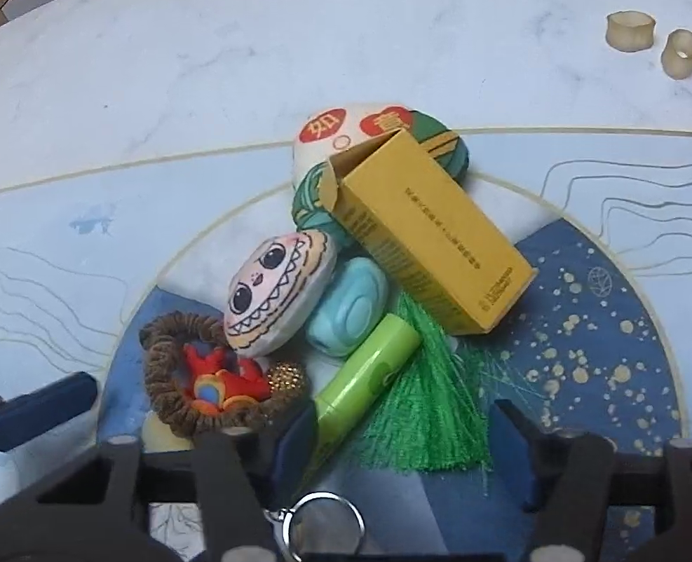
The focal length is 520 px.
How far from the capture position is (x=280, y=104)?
0.293 meters

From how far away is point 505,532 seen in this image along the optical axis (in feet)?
0.530

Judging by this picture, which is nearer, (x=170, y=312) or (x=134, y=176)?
(x=170, y=312)

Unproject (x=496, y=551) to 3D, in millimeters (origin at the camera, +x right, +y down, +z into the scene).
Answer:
(50, 95, 160)

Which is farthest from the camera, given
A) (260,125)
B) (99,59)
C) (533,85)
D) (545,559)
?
(99,59)

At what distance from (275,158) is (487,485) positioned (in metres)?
0.192

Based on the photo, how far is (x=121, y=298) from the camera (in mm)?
251

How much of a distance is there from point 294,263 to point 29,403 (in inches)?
4.87

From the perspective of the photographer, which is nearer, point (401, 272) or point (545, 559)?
point (545, 559)

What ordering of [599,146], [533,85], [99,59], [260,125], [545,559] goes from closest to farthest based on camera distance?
[545,559] < [599,146] < [533,85] < [260,125] < [99,59]

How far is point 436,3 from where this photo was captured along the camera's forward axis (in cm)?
31.3

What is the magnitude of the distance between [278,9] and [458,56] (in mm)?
153

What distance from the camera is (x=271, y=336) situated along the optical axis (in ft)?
0.602

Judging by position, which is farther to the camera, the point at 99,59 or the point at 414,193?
the point at 99,59

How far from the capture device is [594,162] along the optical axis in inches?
8.90

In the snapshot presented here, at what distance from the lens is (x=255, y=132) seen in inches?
11.22

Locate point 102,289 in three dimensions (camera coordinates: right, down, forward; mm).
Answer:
(-130, 4, 257)

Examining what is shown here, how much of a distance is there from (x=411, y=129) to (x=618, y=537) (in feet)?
0.583

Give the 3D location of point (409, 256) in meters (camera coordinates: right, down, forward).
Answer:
(0.021, -0.008, 0.173)

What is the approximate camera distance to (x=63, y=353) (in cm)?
24.5

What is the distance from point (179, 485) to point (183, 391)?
0.103 meters

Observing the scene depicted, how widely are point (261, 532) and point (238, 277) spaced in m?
0.144

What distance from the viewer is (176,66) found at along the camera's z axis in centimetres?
34.3
